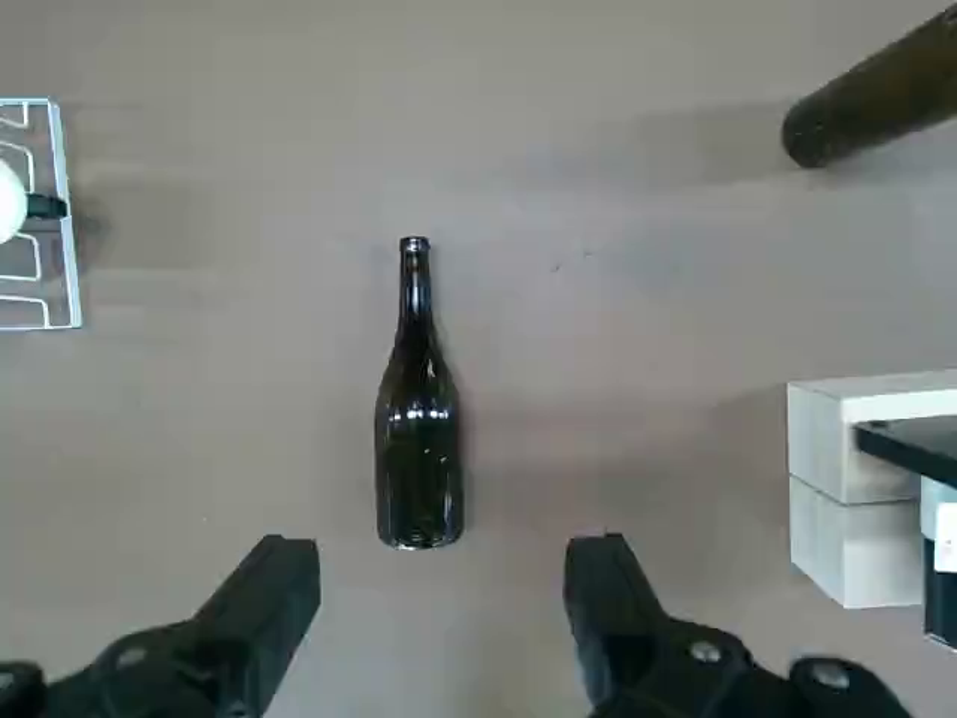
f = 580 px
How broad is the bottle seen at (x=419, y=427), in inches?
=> Best guess: 3.0 inches.
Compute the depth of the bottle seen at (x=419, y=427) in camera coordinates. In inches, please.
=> Looks like 21.2 inches.
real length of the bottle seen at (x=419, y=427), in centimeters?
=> Roughly 29.6 centimeters at its longest.
